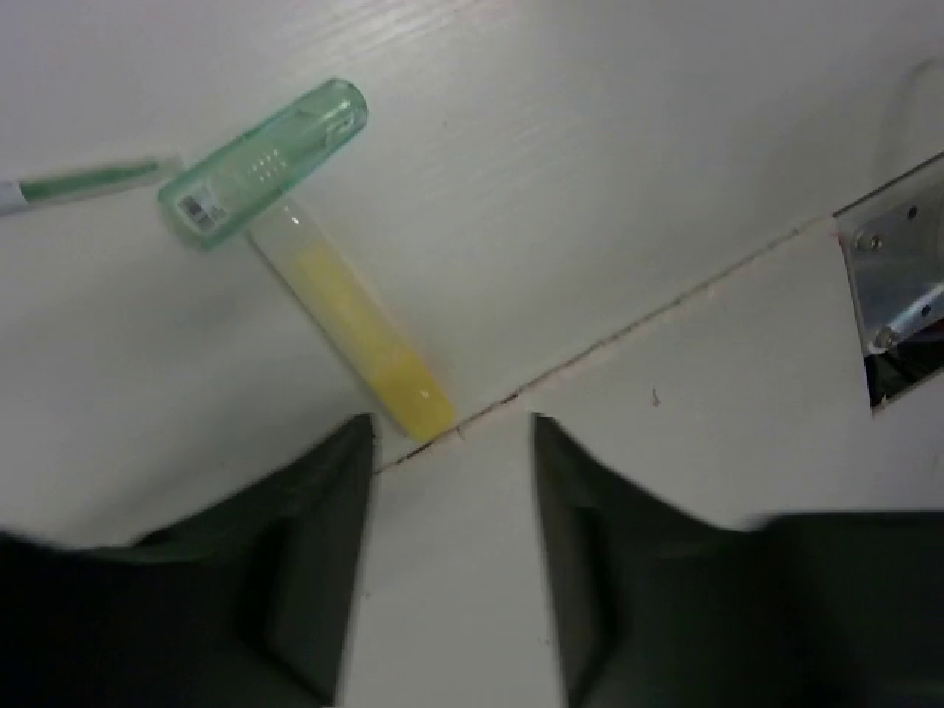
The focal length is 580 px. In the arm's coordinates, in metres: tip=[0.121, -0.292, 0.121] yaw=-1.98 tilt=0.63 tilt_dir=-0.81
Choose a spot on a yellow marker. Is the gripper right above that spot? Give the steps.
Yellow marker: pixel (354, 332)
Where the gripper would land: (391, 325)
Gap right in the picture ≈ -0.016 m
Gap up in the picture ≈ -0.001 m
Picture right, in the arm's axes = (cos(yaw), sin(yaw)) = (cos(-1.98), sin(-1.98)) = (-0.398, -0.917)
Picture up, in the arm's axes = (-sin(yaw), cos(yaw)) = (0.917, -0.398)
Move = gap right × picture right + gap up × picture up = -0.016 × (-0.398, -0.917) + (-0.001) × (0.917, -0.398) = (0.005, 0.015) m
New position = tip + move = (0.121, -0.292) + (0.005, 0.015) = (0.126, -0.277) m
Distance to move = √(0.005² + 0.015²) = 0.016 m
Lined up (within 0.02 m)? 0.016 < 0.02, so yes
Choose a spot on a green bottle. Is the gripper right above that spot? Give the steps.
Green bottle: pixel (266, 162)
Where the gripper would land: (391, 325)
Gap right in the picture ≈ -0.045 m
Gap up in the picture ≈ 0.068 m
Picture right, in the arm's axes = (cos(yaw), sin(yaw)) = (cos(-1.98), sin(-1.98)) = (-0.398, -0.917)
Picture up, in the arm's axes = (-sin(yaw), cos(yaw)) = (0.917, -0.398)
Move = gap right × picture right + gap up × picture up = -0.045 × (-0.398, -0.917) + 0.068 × (0.917, -0.398) = (0.080, 0.014) m
New position = tip + move = (0.121, -0.292) + (0.080, 0.014) = (0.201, -0.278) m
Distance to move = √(0.080² + 0.014²) = 0.081 m
Lined up (within 0.02 m)? 0.081 ≥ 0.02, so no
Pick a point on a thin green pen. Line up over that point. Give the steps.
Thin green pen: pixel (74, 185)
Where the gripper would land: (391, 325)
Gap right in the picture ≈ -0.112 m
Gap up in the picture ≈ 0.062 m
Picture right, in the arm's axes = (cos(yaw), sin(yaw)) = (cos(-1.98), sin(-1.98)) = (-0.398, -0.917)
Picture up, in the arm's axes = (-sin(yaw), cos(yaw)) = (0.917, -0.398)
Move = gap right × picture right + gap up × picture up = -0.112 × (-0.398, -0.917) + 0.062 × (0.917, -0.398) = (0.101, 0.078) m
New position = tip + move = (0.121, -0.292) + (0.101, 0.078) = (0.222, -0.214) m
Distance to move = √(0.101² + 0.078²) = 0.128 m
Lined up before moving (within 0.02 m)? 0.128 ≥ 0.02, so no
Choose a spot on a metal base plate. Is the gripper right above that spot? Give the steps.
Metal base plate: pixel (900, 288)
Where the gripper would land: (391, 325)
Gap right in the picture ≈ 0.280 m
Gap up in the picture ≈ 0.001 m
Picture right, in the arm's axes = (cos(yaw), sin(yaw)) = (cos(-1.98), sin(-1.98)) = (-0.398, -0.917)
Picture up, in the arm's axes = (-sin(yaw), cos(yaw)) = (0.917, -0.398)
Move = gap right × picture right + gap up × picture up = 0.280 × (-0.398, -0.917) + 0.001 × (0.917, -0.398) = (-0.111, -0.257) m
New position = tip + move = (0.121, -0.292) + (-0.111, -0.257) = (0.010, -0.549) m
Distance to move = √((-0.111)² + (-0.257)²) = 0.280 m
Lined up (within 0.02 m)? 0.280 ≥ 0.02, so no
